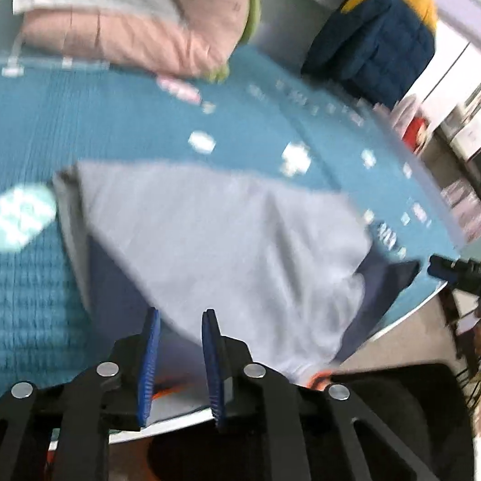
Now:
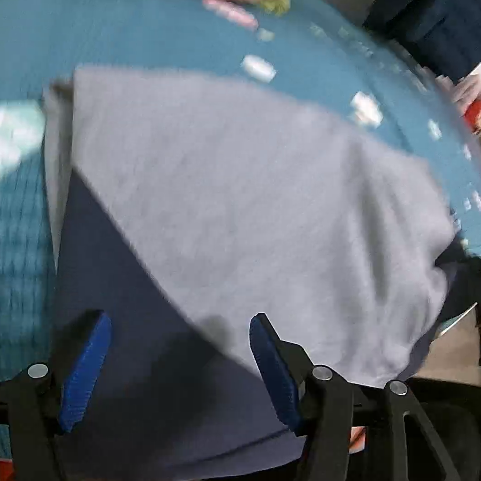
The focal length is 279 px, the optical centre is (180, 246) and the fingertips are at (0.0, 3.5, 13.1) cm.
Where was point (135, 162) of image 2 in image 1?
[124, 227]
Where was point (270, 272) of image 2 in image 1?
[215, 289]
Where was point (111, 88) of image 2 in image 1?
[106, 176]
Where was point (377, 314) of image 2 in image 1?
[297, 312]
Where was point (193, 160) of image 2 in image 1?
[161, 222]
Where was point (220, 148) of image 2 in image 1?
[176, 212]
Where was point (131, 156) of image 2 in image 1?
[121, 223]
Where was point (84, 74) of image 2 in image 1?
[87, 167]
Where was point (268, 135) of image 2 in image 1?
[207, 198]
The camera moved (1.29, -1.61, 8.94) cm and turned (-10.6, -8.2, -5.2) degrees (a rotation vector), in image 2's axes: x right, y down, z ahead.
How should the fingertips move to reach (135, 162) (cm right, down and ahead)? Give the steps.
Match in image 1: (124, 227)
Lens distortion: small
Without the rotation = (124, 227) rotated by (10.6, 8.2, 5.2) degrees = (168, 171)
Shift in x = 168 - 135 = 33 px
Pixels from centre = 168 - 180 = -12 px
Depth = (focal length * move right - pixels from centre * move ahead) / shift = (279 * 1.29 - (-12) * 8.94) / 33 = (359.91 - (-107.28)) / 33 = 467.19 / 33 = 14.2 cm
Right of the camera: about -2.4 cm
Down from the camera: about -4.5 cm
From the fingertips = (right, down, depth) - fingertips = (-2.4, -4.5, 14.2) - (0.0, 3.5, 13.1) = (-2.4, -8.0, 1.1) cm
Between the fingers? no
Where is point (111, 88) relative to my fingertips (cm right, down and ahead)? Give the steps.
Match in image 1: (106, 176)
Lens distortion: too large to triangulate
Estimated depth: about 16.1 cm
Right of the camera: about -4.6 cm
Down from the camera: about -10.6 cm
From the fingertips = (right, down, depth) - fingertips = (-4.6, -10.6, 16.1) - (0.0, 3.5, 13.1) = (-4.6, -14.1, 3.0) cm
Between the fingers? no
